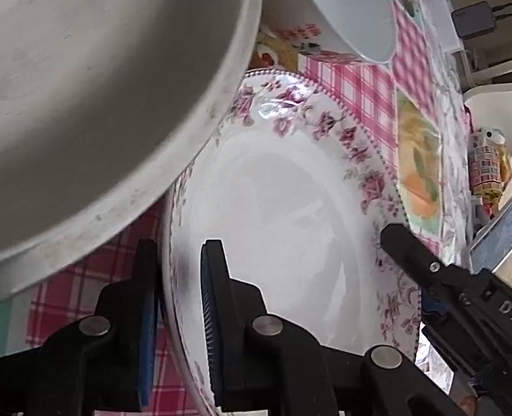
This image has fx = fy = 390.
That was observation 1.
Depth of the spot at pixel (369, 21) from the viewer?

21 centimetres

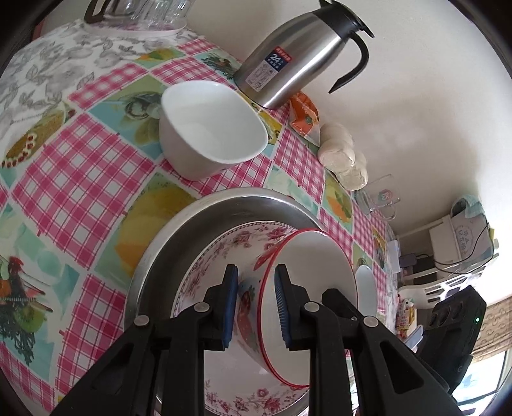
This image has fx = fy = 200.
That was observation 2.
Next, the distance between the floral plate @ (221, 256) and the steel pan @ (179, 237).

4 centimetres

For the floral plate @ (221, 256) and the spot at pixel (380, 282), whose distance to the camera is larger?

the spot at pixel (380, 282)

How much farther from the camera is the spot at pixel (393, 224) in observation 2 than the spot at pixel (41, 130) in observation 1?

61 centimetres

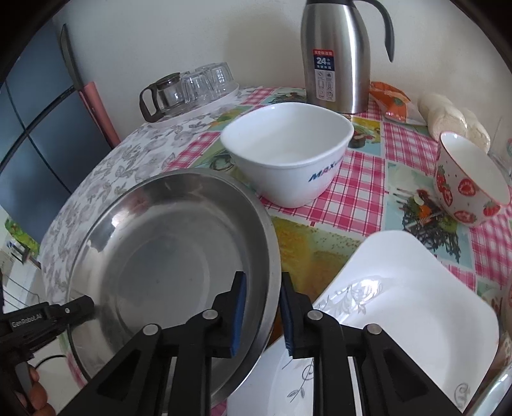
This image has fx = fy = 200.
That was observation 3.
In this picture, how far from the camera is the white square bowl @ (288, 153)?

23 centimetres

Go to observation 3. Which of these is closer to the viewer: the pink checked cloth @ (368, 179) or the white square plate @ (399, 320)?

the white square plate

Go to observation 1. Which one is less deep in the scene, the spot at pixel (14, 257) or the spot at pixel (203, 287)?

the spot at pixel (14, 257)

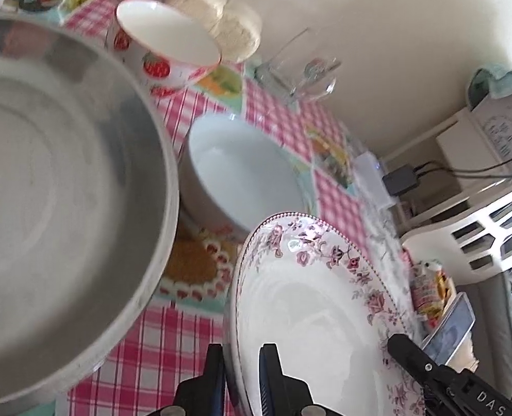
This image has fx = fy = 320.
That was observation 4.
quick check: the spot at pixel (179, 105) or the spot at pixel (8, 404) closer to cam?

the spot at pixel (8, 404)

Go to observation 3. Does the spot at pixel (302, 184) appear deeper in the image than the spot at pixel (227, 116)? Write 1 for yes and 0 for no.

0

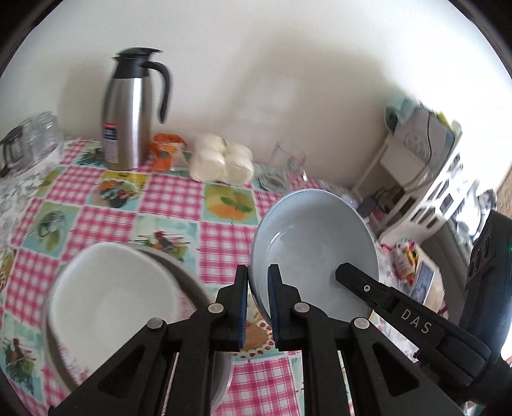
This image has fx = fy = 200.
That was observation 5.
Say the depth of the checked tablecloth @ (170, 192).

38 centimetres

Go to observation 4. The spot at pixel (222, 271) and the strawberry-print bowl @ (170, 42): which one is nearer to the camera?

the spot at pixel (222, 271)

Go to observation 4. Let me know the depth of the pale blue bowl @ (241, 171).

27 centimetres

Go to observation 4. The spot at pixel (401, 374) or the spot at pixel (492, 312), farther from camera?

the spot at pixel (492, 312)

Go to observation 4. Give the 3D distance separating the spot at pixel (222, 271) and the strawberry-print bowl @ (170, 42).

25 centimetres

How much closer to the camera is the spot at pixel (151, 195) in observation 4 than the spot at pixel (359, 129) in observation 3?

8 centimetres

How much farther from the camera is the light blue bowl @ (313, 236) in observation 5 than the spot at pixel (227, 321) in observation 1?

9 centimetres

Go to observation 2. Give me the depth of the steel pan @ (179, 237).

11 centimetres

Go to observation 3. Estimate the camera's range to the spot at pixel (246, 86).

46 centimetres

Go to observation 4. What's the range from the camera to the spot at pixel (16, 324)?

10 centimetres

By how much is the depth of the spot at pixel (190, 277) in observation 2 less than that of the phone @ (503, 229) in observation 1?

34 centimetres

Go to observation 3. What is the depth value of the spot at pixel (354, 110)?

28 centimetres

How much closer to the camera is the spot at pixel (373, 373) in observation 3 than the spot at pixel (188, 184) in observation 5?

37 centimetres

